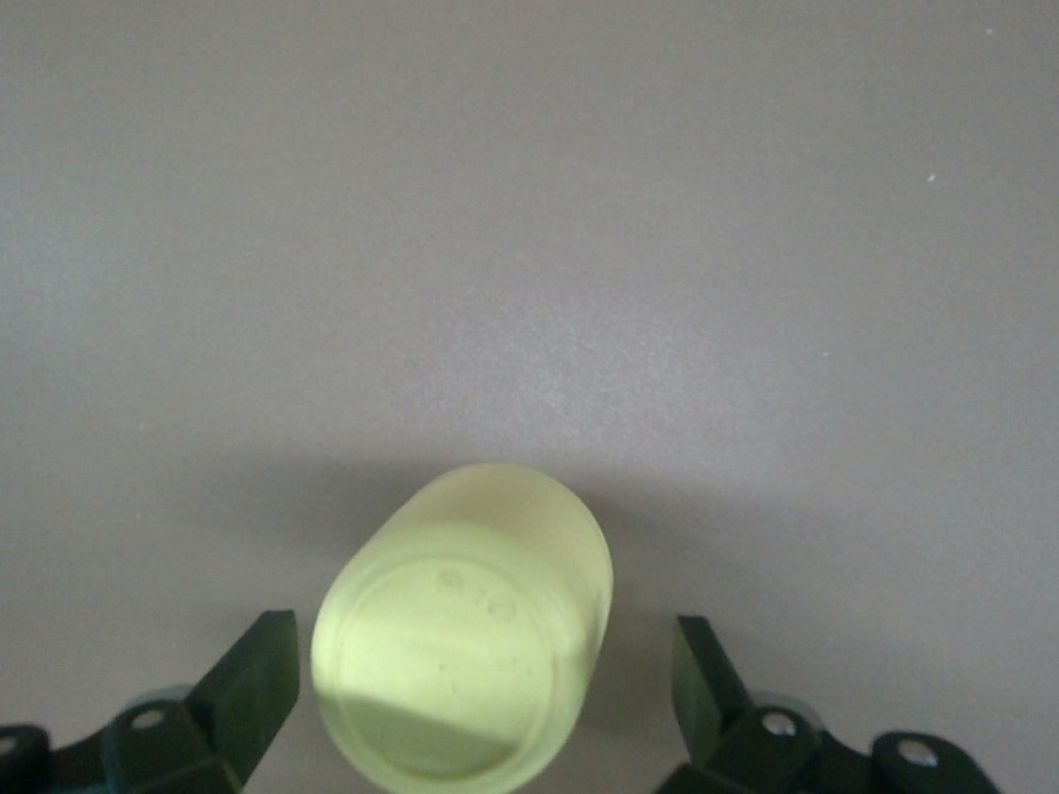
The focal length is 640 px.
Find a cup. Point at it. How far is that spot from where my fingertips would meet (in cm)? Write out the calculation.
Where the fingertips would meet: pixel (491, 632), depth ≈ 16.4 cm
Cup: pixel (457, 636), depth ≈ 12.3 cm
Ahead = object depth - fingertip depth = 12.3 - 16.4 = -4.1 cm
Right of the fingertips ≈ -0.4 cm
Down from the fingertips ≈ -1.4 cm
Total distance = sqrt(ahead^2 + right^2 + down^2) = sqrt((-4.1)^2 + (-0.4)^2 + (-1.4)^2) = 4.4 cm
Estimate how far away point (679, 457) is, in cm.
20.7
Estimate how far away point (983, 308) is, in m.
0.205
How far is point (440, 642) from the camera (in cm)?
12.3
